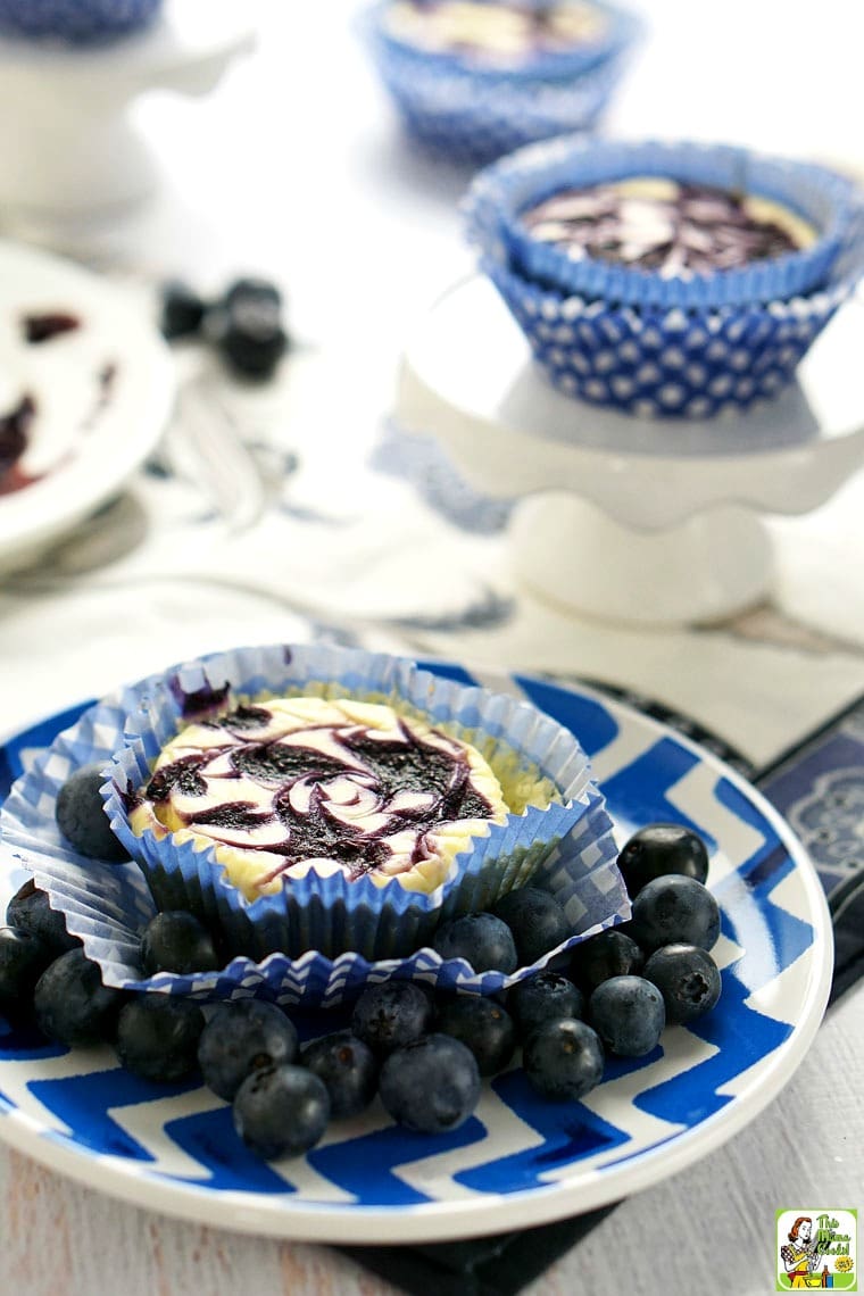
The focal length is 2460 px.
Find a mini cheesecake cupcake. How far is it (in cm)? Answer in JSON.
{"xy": [340, 797], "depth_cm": 40.9}
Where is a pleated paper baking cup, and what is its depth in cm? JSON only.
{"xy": [665, 346], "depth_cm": 48.6}
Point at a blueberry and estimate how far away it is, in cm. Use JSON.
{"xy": [430, 1085], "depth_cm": 36.6}
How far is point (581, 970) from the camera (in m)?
0.393
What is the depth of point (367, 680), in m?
0.445
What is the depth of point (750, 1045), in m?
0.382
